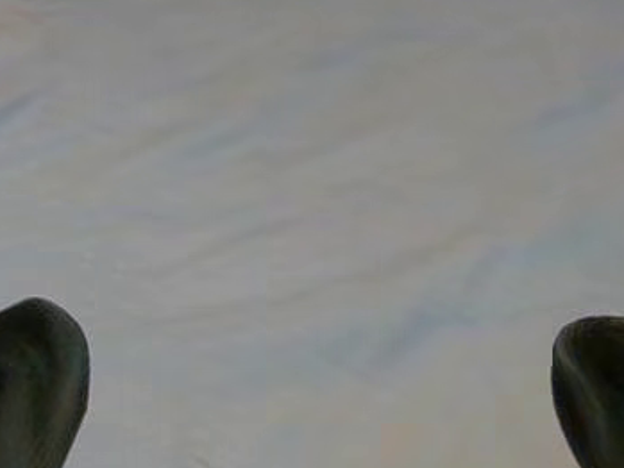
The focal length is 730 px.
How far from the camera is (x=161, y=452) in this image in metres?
0.244

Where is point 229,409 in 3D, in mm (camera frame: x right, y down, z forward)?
(-30, 64, 258)

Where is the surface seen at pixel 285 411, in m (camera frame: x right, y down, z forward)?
(-0.010, 0.063, 0.255)

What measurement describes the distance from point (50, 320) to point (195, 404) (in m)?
0.177

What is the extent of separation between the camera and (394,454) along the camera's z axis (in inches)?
9.35

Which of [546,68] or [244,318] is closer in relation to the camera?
[244,318]

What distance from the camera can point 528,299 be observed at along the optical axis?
0.972 ft

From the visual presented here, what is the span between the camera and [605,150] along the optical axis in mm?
394

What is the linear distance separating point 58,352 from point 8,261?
283mm

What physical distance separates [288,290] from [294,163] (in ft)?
0.372

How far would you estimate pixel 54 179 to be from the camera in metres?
0.411

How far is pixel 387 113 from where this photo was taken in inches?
17.76

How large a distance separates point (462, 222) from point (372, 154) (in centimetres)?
8.3

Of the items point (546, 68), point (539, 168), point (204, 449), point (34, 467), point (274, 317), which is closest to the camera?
point (34, 467)

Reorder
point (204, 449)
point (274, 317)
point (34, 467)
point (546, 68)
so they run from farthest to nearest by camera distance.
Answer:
1. point (546, 68)
2. point (274, 317)
3. point (204, 449)
4. point (34, 467)

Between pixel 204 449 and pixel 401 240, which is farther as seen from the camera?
pixel 401 240

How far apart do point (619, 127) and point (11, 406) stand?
403 millimetres

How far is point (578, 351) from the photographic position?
0.098m

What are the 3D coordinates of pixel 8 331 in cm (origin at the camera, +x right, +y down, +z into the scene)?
(-3.7, 1.2, 8.5)

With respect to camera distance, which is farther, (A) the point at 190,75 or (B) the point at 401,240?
(A) the point at 190,75

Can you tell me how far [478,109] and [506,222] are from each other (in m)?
0.124

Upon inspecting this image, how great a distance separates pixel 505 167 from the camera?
38.8 cm

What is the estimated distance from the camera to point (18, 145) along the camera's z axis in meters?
0.447
